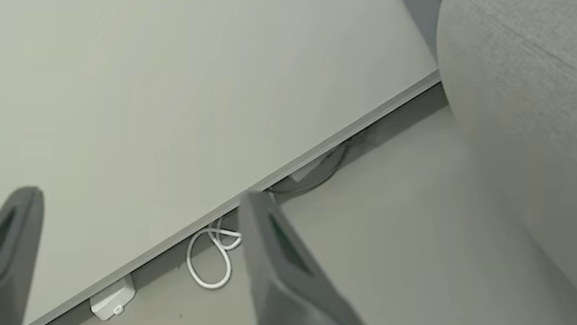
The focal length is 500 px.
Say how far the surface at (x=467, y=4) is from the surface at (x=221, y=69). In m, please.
Roughly 0.38 m.

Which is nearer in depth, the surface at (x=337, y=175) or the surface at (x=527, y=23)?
The surface at (x=527, y=23).

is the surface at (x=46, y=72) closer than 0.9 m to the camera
Yes.

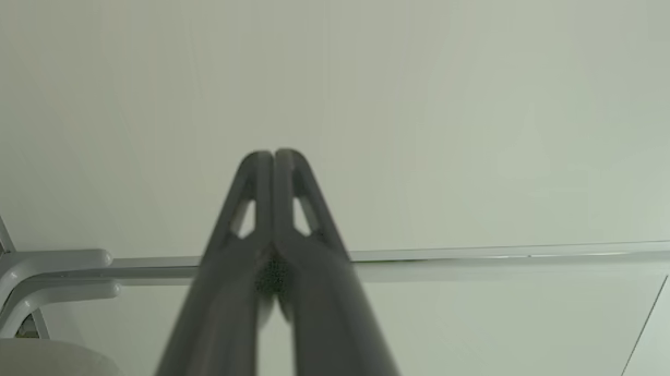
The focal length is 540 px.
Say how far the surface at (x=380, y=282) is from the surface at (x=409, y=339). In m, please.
Roughly 0.18 m.

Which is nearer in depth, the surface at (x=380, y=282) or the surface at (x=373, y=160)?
The surface at (x=373, y=160).

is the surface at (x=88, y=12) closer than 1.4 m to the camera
Yes.

